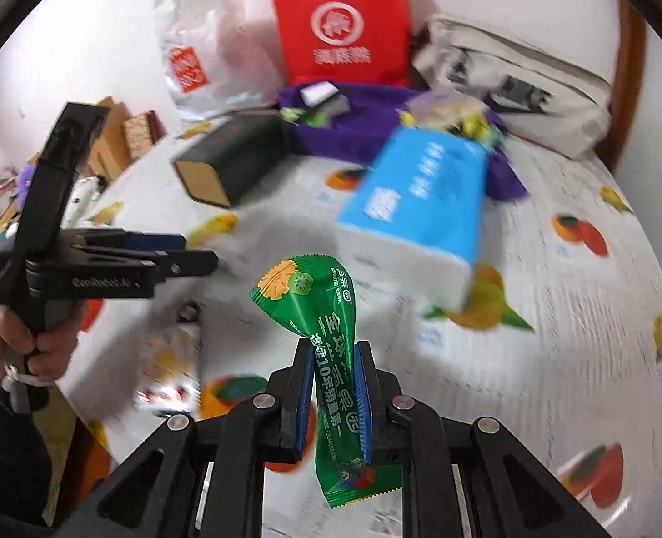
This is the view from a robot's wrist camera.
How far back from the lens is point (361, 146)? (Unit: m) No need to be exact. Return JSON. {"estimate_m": 0.29}
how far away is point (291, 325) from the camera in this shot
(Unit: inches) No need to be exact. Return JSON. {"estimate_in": 5}
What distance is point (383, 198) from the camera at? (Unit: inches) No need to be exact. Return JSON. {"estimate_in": 7}
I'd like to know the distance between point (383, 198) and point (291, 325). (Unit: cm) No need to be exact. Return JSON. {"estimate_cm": 10}
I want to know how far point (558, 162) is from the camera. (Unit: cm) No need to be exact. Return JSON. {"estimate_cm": 30}
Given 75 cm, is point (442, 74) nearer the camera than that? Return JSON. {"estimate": true}
